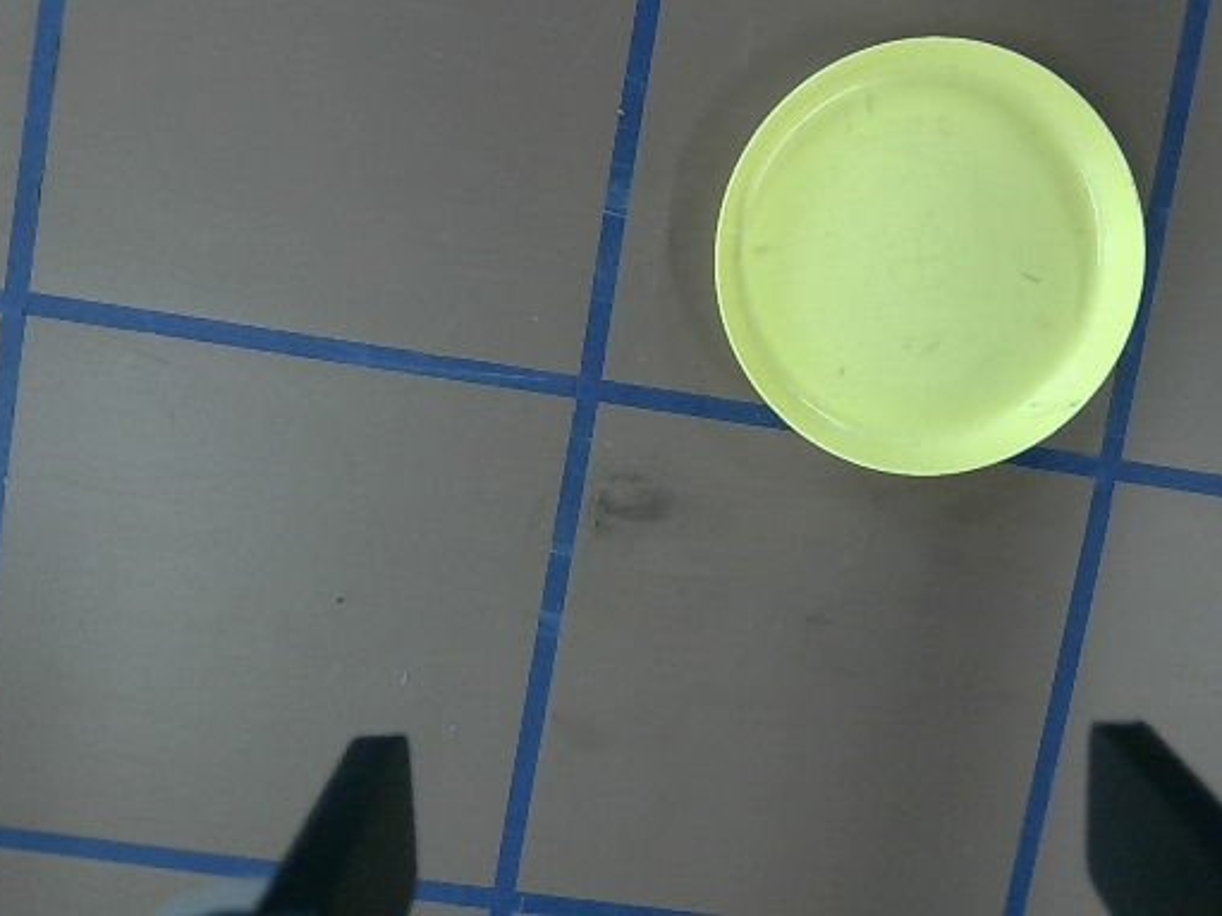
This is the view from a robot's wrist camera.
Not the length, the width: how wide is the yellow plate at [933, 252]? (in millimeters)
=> About 184 mm, judging by the image.
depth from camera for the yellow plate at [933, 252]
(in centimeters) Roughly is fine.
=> 48 cm.
